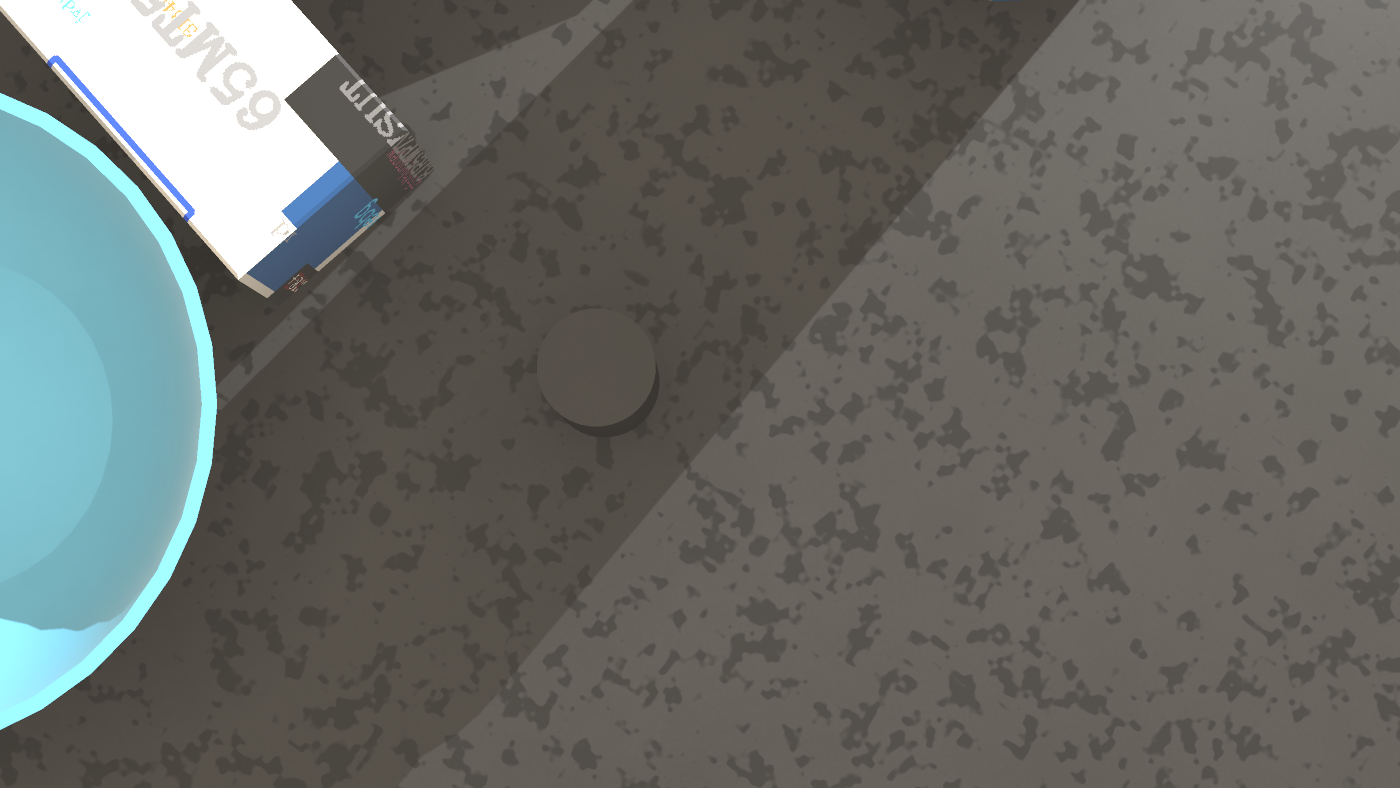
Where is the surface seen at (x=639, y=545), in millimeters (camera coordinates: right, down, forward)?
(-13, 33, 415)

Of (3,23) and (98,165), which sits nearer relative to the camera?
(98,165)

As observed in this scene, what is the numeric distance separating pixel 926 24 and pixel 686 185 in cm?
6.4

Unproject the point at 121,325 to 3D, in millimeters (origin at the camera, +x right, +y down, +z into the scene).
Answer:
(-123, -15, 409)

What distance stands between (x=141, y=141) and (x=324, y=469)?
0.080 meters

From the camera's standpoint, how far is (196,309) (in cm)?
38.0

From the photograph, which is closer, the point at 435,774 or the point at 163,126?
the point at 163,126

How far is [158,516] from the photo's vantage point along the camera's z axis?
15.49 inches

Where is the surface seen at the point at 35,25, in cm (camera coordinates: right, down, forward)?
(-13.4, -7.4, 38.7)

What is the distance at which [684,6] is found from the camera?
0.426 metres

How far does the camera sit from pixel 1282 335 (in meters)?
0.419

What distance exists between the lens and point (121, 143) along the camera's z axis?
0.384m

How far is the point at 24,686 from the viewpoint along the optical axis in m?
0.381

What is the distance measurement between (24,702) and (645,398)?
5.30 inches

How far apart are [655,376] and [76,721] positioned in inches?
5.78

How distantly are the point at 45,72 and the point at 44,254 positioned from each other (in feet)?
0.143

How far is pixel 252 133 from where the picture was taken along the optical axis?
384 millimetres

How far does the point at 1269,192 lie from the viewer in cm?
42.2

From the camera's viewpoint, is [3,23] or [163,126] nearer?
[163,126]

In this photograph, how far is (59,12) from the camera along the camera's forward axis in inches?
15.23

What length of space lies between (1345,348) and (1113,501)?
61 millimetres
